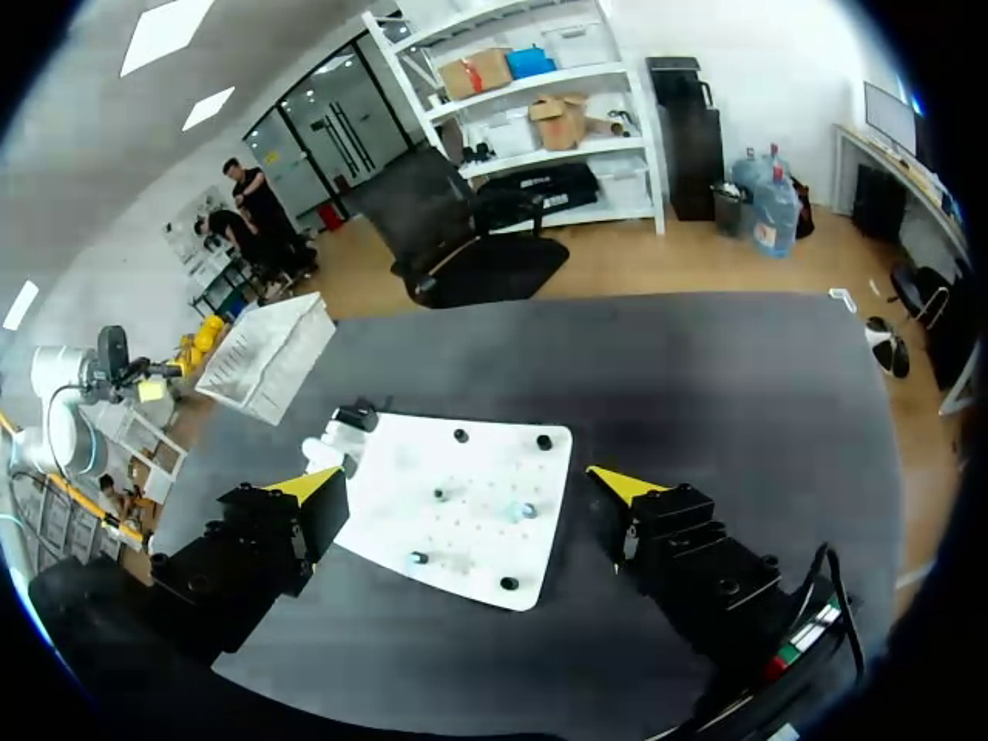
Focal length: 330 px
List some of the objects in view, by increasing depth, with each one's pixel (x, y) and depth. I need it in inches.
1. white perforated board: [471, 510]; 10.0 in
2. white plastic bin: [263, 362]; 24.5 in
3. cardboard box: [561, 121]; 47.3 in
4. black trash bin: [732, 213]; 47.9 in
5. white metal shelf: [592, 145]; 51.4 in
6. white plastic bin: [510, 133]; 55.1 in
7. white plastic bin: [622, 178]; 57.3 in
8. white metal shelf: [601, 210]; 65.2 in

